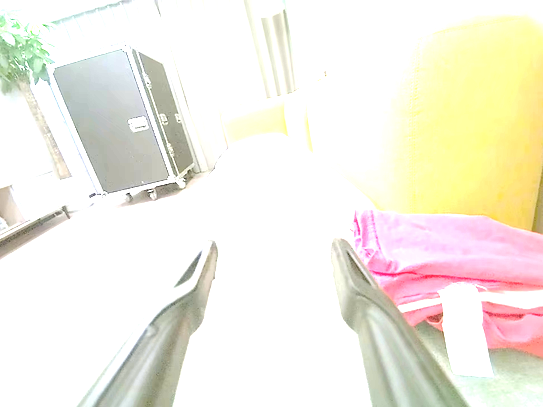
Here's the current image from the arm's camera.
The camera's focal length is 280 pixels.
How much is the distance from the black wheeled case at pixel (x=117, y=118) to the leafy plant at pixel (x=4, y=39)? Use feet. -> 4.0
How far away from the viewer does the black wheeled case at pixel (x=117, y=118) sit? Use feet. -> 7.9
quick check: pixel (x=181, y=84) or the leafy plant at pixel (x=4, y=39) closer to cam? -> leafy plant at pixel (x=4, y=39)
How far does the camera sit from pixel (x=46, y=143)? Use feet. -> 9.3
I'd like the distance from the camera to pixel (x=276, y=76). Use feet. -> 11.3
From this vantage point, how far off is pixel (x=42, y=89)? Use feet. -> 10.4
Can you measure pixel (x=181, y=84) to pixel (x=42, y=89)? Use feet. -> 5.1
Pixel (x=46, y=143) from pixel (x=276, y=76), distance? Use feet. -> 8.5
